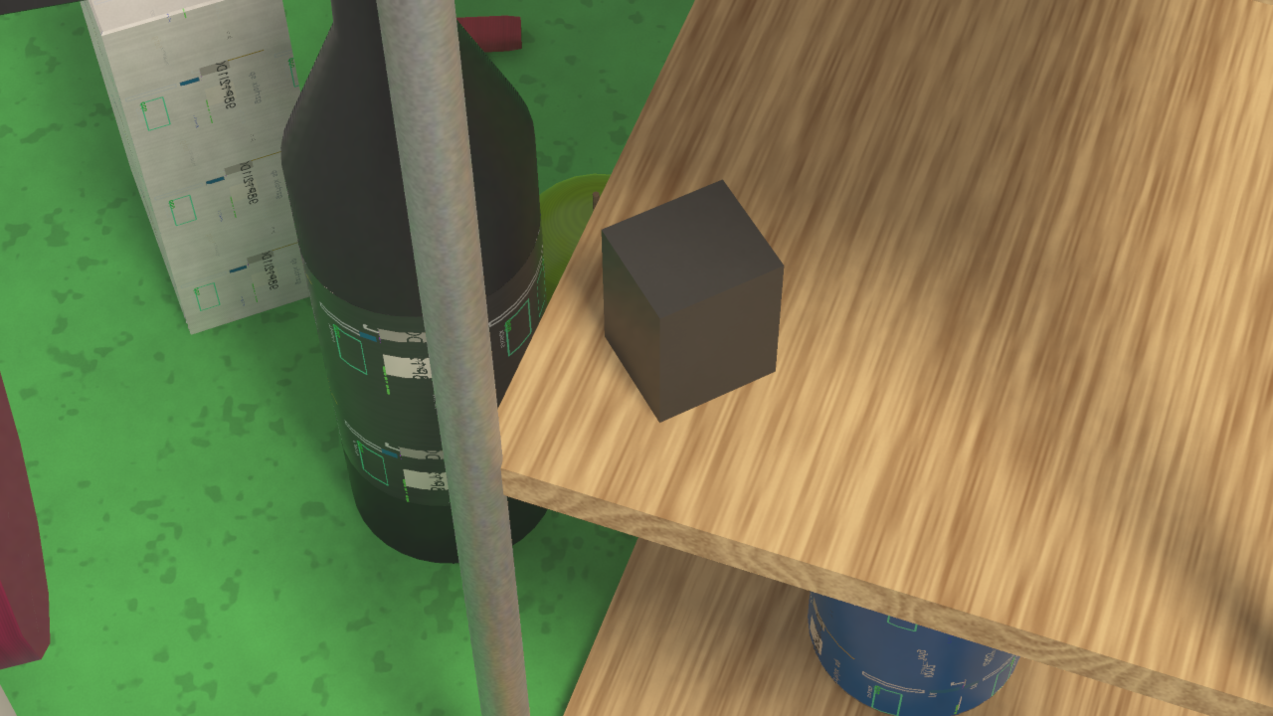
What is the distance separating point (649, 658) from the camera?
29.24 inches

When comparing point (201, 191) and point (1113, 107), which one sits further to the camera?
point (201, 191)

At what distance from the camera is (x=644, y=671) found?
74.0cm

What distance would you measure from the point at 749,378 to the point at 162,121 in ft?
0.95

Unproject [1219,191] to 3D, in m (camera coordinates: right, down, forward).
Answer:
(0.155, -0.044, 0.576)

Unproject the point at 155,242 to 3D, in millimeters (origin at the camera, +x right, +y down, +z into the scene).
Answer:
(-191, -46, 864)

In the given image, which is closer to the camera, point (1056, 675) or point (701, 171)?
point (701, 171)

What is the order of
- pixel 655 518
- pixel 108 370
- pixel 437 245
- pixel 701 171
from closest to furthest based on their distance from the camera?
pixel 437 245
pixel 655 518
pixel 701 171
pixel 108 370

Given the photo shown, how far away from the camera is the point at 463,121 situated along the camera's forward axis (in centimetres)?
42.5

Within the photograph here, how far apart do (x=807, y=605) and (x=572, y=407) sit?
240mm

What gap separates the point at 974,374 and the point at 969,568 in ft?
0.18

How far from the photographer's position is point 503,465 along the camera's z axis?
0.53 m

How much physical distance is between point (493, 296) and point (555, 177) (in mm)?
226

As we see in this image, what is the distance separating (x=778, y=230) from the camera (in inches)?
22.43

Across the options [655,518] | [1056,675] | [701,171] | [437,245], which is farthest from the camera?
[1056,675]

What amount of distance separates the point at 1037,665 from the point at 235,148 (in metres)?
0.33

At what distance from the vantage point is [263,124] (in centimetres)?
76.2

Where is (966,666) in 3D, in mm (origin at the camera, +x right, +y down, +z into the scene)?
(106, 99, 696)

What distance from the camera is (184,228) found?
788 mm

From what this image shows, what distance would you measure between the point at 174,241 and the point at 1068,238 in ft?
1.18

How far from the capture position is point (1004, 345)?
0.55 m

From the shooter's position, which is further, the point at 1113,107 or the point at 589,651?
the point at 589,651

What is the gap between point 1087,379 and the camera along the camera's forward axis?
54.2cm
